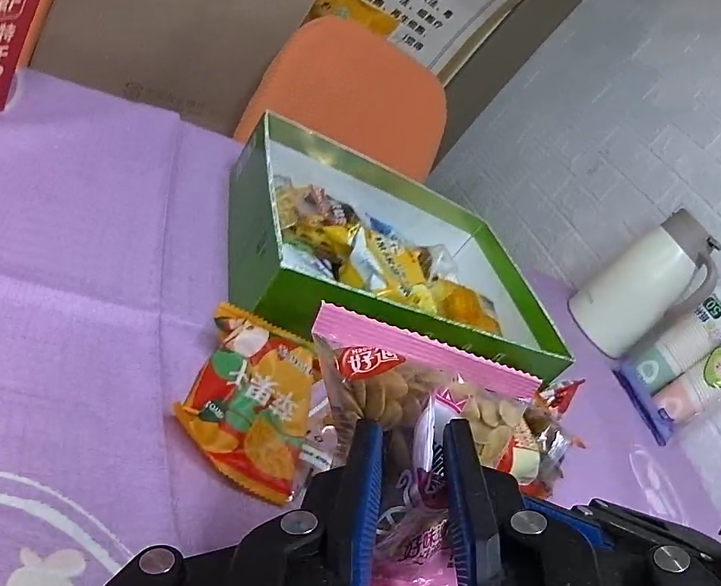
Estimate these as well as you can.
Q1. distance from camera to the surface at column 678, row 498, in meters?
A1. It's roughly 0.457m from the lens.

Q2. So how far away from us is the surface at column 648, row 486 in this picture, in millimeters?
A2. Roughly 434mm from the viewpoint.

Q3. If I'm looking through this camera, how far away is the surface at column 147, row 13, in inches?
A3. The depth is 23.1in.

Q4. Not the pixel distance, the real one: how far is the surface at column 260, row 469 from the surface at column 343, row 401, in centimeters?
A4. About 11.3cm.

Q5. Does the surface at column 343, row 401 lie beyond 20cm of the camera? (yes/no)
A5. No

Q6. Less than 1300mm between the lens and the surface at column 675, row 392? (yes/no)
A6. Yes

